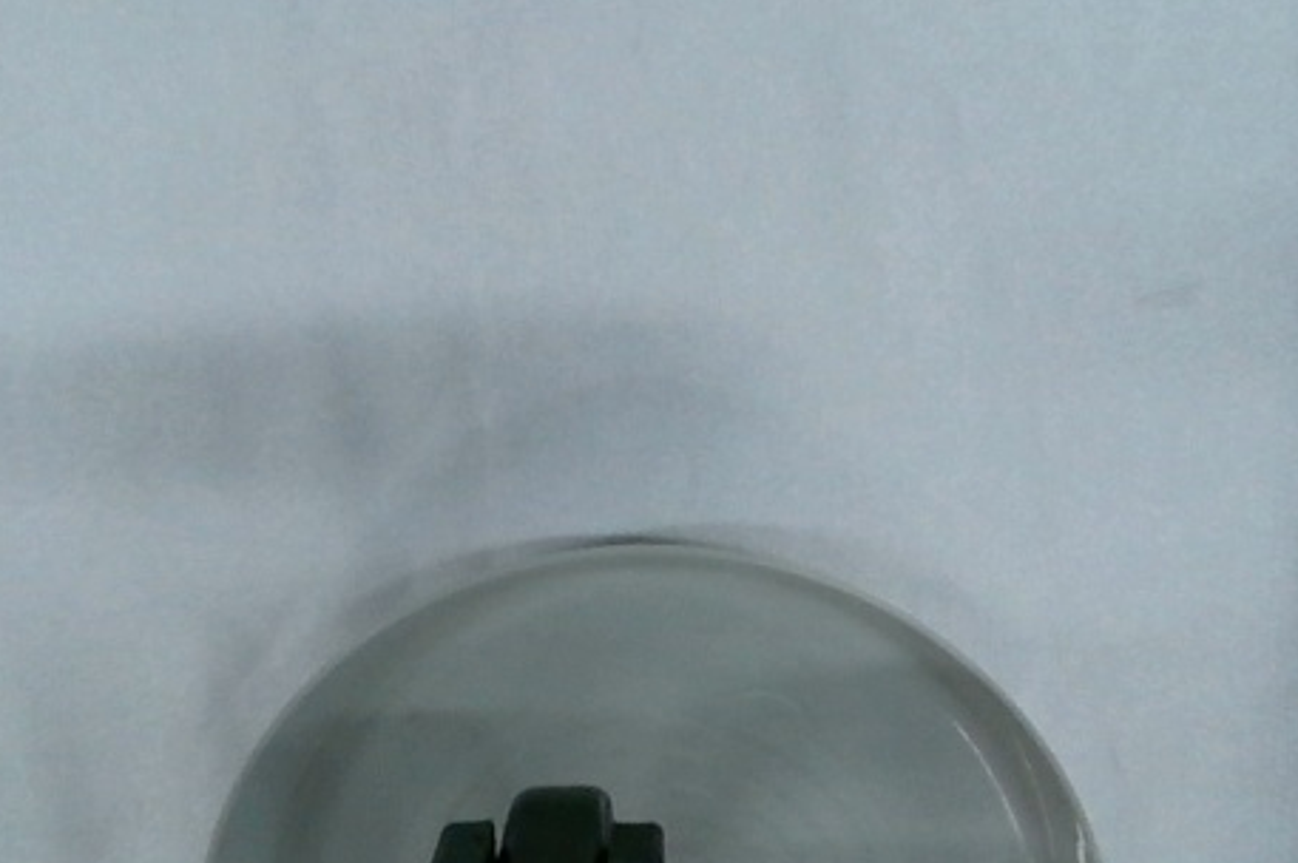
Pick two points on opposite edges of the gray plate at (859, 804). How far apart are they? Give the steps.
Real size ≈ 17.3 cm
Edges: (255, 754), (1090, 831)
Size in pixels = √((1090 − 255)² + (831 − 754)²) = 839 px
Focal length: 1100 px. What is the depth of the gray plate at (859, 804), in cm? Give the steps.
Distance = focal length × real size ÷ size in pixels = 1100 × 17.3 ÷ 839 = 22.7 cm
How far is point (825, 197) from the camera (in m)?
0.210
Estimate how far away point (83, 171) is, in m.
0.216
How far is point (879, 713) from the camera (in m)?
0.220
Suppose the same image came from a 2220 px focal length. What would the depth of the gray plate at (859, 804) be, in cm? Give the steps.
Distance = focal length × real size ÷ size in pixels = 2220 × 17.3 ÷ 839 = 45.8 cm
